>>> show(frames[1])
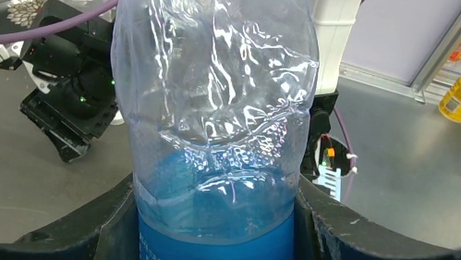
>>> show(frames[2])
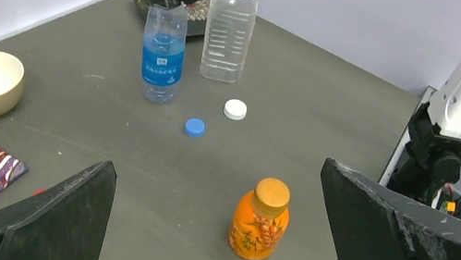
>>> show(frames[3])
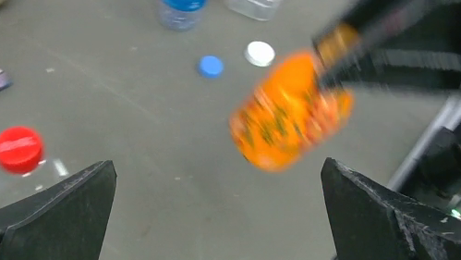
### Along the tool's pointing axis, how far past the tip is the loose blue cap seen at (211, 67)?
around 0.307 meters

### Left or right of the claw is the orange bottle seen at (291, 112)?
right

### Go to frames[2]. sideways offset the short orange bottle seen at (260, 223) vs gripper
right: 0.050 meters

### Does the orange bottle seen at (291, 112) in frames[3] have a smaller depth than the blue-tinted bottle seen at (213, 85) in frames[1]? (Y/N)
N

